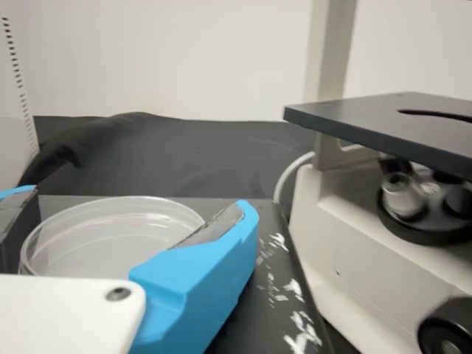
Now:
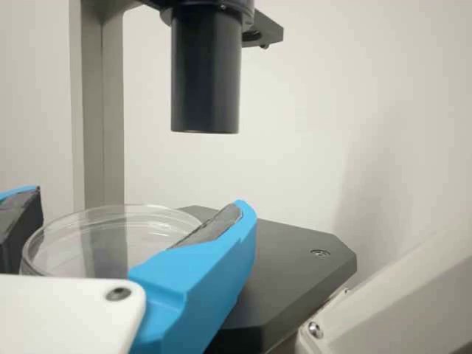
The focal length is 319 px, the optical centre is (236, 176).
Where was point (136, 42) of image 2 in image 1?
out of view
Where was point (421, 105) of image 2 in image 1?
out of view
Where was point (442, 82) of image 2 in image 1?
out of view
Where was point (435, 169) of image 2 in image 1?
out of view
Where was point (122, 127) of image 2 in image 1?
[346, 56]
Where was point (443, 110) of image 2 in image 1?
out of view
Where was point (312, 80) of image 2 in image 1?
out of view
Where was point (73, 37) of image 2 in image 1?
out of view
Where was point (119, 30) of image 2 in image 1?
out of view
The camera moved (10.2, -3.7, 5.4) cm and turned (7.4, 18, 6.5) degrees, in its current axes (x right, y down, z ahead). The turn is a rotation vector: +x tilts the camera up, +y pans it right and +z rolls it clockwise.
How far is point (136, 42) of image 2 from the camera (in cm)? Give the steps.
In image 1: out of view, so can't triangulate
Depth: about 63.4 cm
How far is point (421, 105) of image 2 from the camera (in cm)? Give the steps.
In image 1: out of view, so can't triangulate
Depth: about 40.1 cm
